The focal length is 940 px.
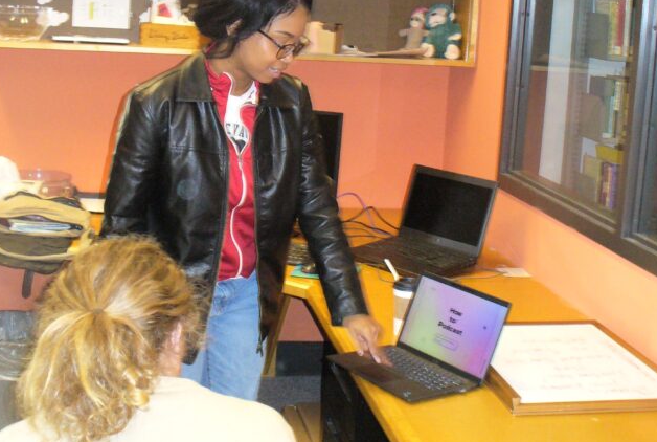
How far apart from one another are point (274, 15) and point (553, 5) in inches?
51.4

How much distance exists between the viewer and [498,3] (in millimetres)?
3012

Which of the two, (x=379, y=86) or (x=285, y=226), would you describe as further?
(x=379, y=86)

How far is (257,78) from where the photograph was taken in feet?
6.46

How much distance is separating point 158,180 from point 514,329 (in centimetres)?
86

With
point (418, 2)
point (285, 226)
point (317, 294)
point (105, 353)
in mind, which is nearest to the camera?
point (105, 353)

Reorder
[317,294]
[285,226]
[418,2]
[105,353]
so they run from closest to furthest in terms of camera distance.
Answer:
[105,353]
[285,226]
[317,294]
[418,2]

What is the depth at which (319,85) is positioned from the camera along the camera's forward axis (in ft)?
11.4

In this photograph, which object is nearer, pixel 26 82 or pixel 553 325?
pixel 553 325

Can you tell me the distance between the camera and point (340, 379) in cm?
230

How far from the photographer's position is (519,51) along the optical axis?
9.42ft

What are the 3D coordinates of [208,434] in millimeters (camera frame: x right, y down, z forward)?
(-157, 280, 1238)

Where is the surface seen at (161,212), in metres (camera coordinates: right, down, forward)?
(-0.36, -0.02, 2.02)

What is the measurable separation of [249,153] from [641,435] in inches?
38.3

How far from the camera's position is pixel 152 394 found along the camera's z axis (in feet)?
4.11

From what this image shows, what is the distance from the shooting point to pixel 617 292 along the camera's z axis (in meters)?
2.22

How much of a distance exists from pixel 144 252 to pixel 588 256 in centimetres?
138

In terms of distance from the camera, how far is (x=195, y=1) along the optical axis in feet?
10.5

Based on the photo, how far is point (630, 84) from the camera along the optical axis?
2.17 meters

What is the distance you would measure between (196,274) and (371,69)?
169 centimetres

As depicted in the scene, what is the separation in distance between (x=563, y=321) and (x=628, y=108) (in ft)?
1.71

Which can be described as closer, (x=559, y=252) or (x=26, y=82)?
(x=559, y=252)

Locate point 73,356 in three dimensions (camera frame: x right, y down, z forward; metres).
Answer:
(-0.32, 0.17, 1.18)
